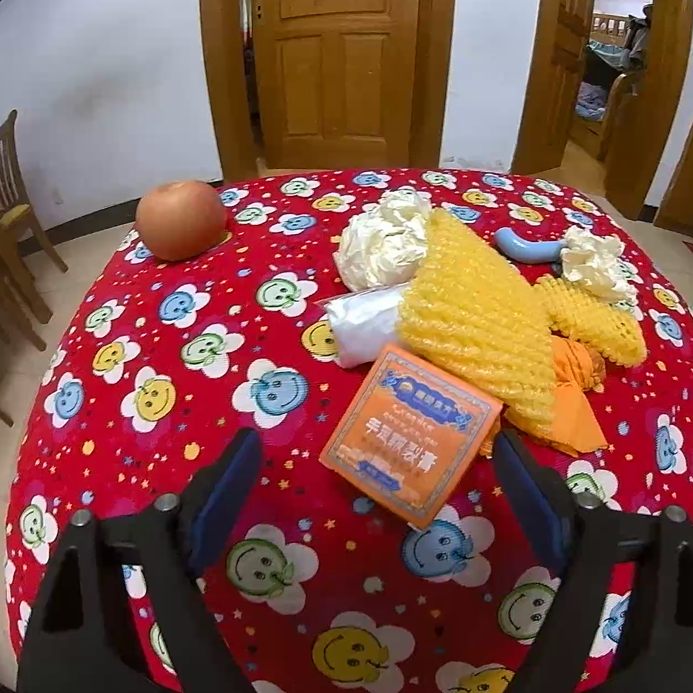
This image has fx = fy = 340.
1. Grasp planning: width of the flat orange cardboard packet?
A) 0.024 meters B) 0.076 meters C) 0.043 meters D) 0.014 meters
C
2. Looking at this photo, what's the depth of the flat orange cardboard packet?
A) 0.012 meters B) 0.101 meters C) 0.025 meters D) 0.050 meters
B
